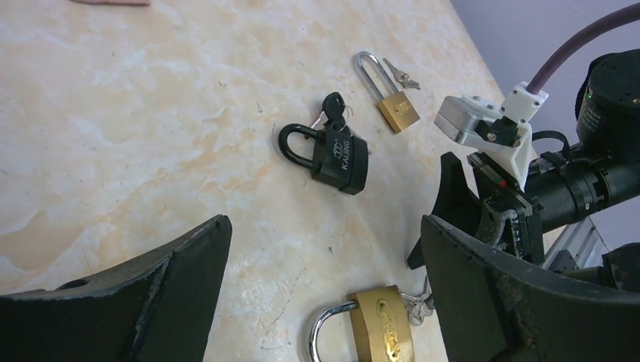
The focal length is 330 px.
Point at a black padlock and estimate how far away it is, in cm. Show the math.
Location: (340, 160)
Edges: (279, 133), (367, 171)
Size in pixels = √((367 - 279)² + (171 - 133)²) = 96 px
Actual size ≈ 9.0 cm
Depth = focal length · actual size / size in pixels = 330 · 9.0 / 96 = 30.9 cm
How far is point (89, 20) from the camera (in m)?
0.242
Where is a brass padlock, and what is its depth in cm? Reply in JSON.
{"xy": [383, 335], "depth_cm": 26.5}
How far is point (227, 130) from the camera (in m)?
0.274
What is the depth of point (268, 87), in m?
0.319
